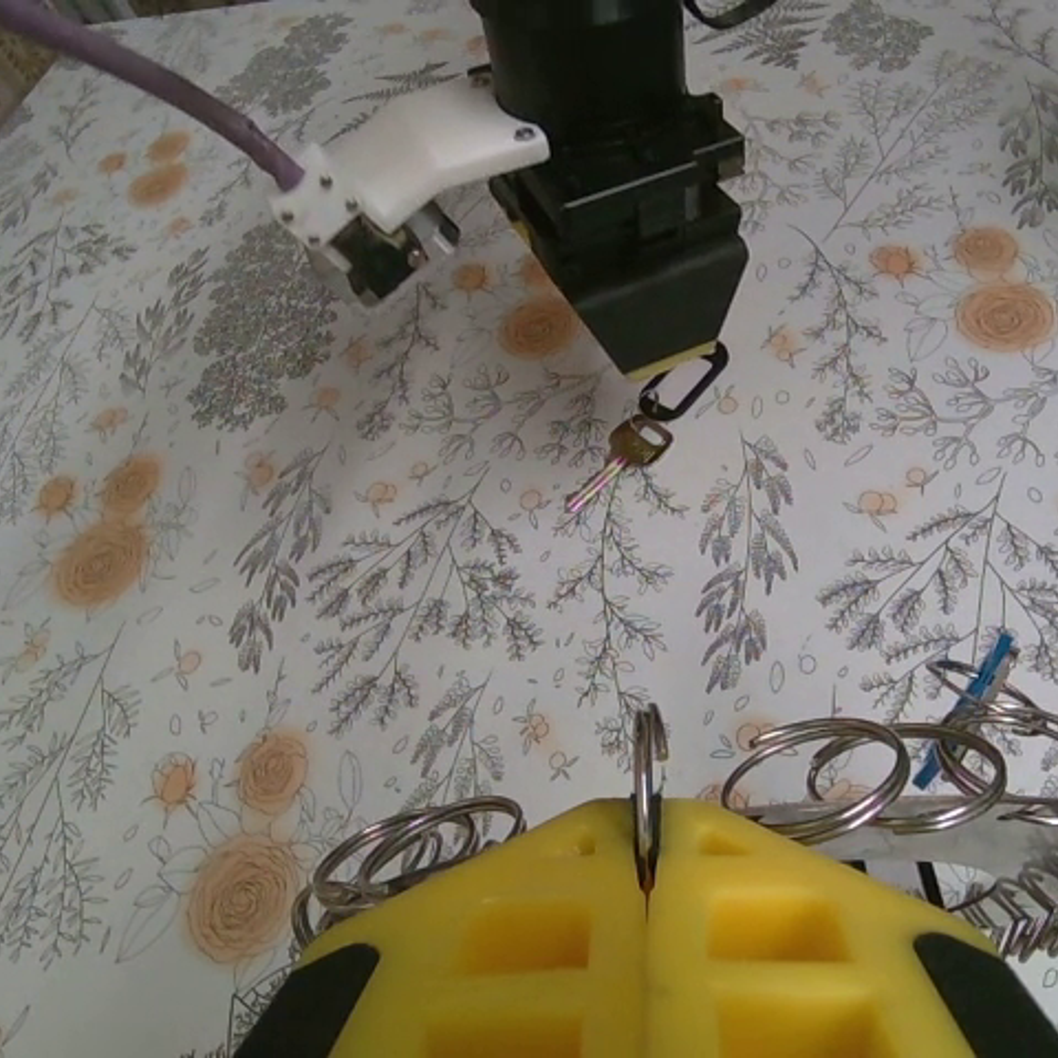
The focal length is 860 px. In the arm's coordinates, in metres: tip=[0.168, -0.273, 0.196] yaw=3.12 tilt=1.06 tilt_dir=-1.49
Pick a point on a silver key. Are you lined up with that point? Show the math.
Silver key: pixel (638, 441)
Going straight down, the gripper lands at: (770, 1007)
Error right in the image: about -0.031 m
Error up in the image: about 0.204 m
Image right, in the arm's axes = (cos(yaw), sin(yaw)) = (cos(3.12), sin(3.12)) = (-1.000, 0.022)
Image up, in the arm's axes = (-sin(yaw), cos(yaw)) = (-0.022, -1.000)
Move = error right * image right + error up * image up = -0.031 * (-1.000, 0.022) + 0.204 * (-0.022, -1.000) = (0.027, -0.205) m
Goal = tip + move = (0.168, -0.273) + (0.027, -0.205) = (0.195, -0.478) m
Length of the move = sqrt(0.027^2 + (-0.205)^2) = 0.207 m
Lined up (within 0.02 m)? 0.207 >= 0.02, so no
